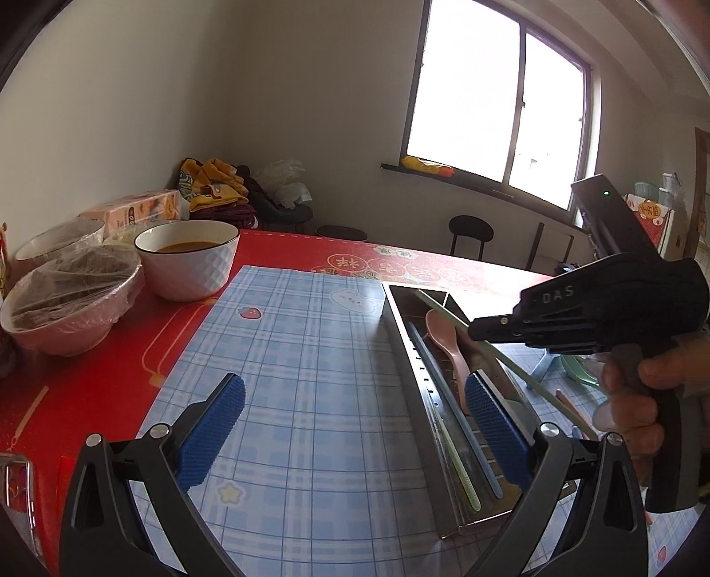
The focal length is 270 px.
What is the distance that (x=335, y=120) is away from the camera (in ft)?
3.524

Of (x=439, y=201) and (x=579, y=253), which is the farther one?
(x=579, y=253)

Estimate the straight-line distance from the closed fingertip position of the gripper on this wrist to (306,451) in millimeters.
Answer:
85

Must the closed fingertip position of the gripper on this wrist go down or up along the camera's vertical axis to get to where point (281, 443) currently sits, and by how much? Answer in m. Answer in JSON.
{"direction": "down", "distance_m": 0.068}

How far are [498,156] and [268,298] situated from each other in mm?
1594

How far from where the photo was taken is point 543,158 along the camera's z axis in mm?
1302

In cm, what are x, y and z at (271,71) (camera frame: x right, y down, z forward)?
(-38.2, -105.4, 92.2)

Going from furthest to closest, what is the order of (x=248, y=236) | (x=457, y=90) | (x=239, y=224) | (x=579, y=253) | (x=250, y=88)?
(x=579, y=253) > (x=457, y=90) > (x=250, y=88) > (x=239, y=224) > (x=248, y=236)

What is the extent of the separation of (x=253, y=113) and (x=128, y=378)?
127.8 centimetres

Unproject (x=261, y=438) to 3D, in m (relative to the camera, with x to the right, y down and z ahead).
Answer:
(-0.064, 0.100, 0.165)

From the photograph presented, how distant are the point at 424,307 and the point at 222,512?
1.014 feet

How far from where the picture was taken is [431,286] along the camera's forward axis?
0.458 meters

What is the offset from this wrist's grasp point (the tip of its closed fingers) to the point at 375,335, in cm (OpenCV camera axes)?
(2.5, 1.0, 17.2)

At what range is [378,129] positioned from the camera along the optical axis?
43.63 inches

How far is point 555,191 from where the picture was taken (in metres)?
1.402

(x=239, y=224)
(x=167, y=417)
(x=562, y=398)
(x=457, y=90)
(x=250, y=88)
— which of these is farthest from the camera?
(x=457, y=90)

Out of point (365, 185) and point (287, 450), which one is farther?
point (365, 185)

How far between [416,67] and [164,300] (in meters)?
1.485

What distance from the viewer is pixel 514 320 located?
0.529ft

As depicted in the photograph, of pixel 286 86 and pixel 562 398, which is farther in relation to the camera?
pixel 286 86

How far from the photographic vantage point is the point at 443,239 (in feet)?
4.455

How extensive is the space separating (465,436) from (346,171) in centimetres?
122.0

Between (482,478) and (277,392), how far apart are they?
0.572ft

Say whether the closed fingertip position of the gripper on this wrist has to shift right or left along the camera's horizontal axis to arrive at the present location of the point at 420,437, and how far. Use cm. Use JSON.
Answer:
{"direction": "right", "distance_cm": 4.8}

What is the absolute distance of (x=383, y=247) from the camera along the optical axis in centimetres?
61.1

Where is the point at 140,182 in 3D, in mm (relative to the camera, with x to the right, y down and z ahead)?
(-590, -313, 538)

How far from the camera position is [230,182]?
821 millimetres
